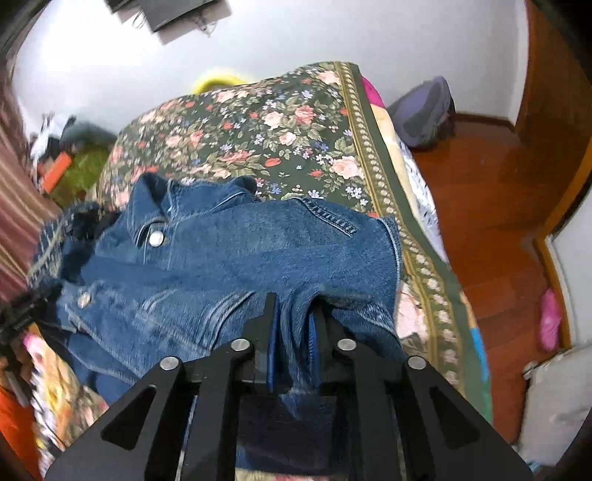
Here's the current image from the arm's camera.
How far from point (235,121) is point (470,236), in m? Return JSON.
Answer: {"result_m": 0.931}
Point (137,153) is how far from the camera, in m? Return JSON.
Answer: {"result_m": 0.461}
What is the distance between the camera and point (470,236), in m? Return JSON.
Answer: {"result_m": 0.713}
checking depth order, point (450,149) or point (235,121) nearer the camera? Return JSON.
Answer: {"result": "point (235,121)"}
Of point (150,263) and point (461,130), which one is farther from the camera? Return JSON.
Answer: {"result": "point (461,130)"}
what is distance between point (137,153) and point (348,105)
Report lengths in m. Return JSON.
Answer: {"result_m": 0.529}
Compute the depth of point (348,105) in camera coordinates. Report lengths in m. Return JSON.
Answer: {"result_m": 0.422}
